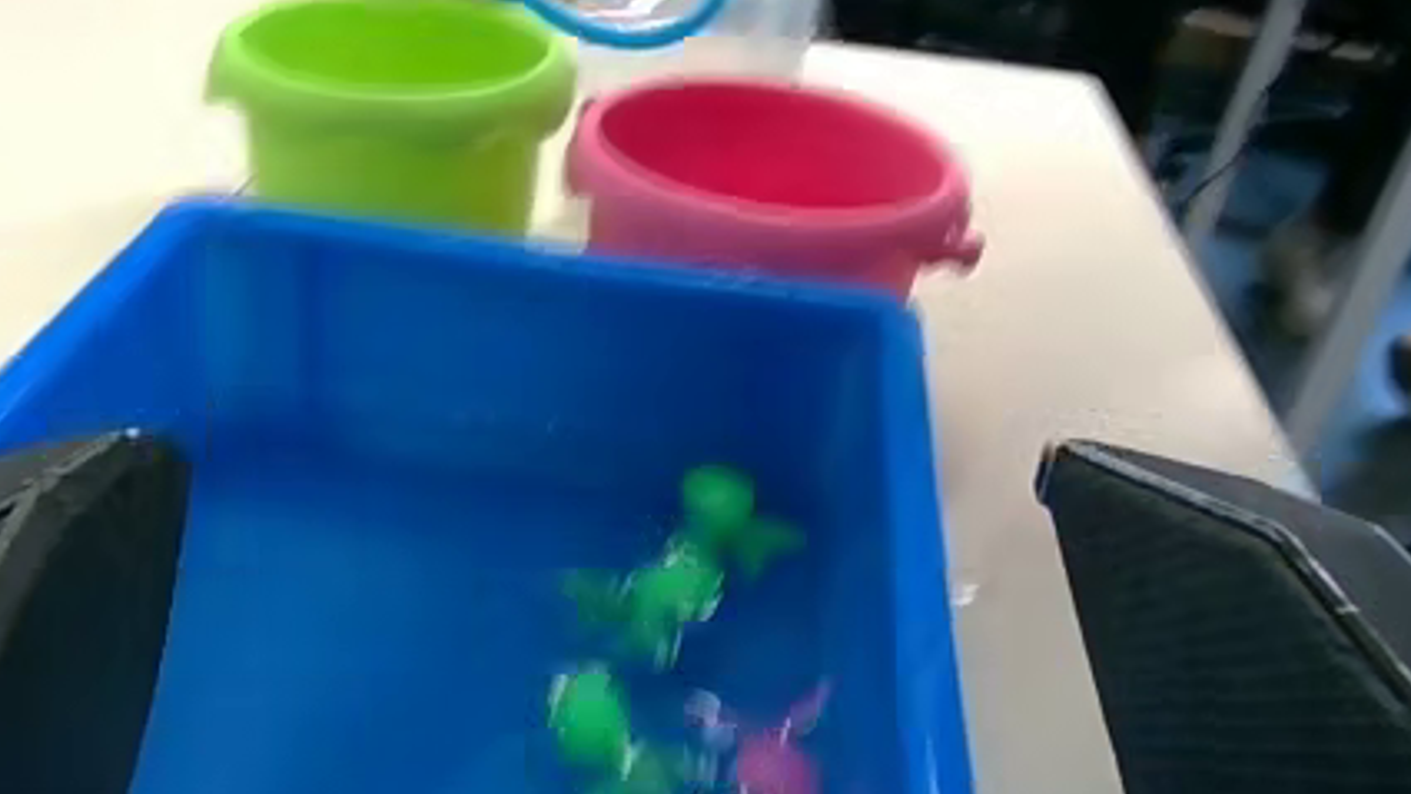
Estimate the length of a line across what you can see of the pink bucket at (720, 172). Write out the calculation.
Real span: about 10.7 cm
Endpoints: (573, 151), (967, 208)
Apparent span = sqrt((967 - 573)^2 + (208 - 151)^2) = 398 px
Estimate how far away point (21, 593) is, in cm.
6.7
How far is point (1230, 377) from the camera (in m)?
0.46
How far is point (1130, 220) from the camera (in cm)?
55.1
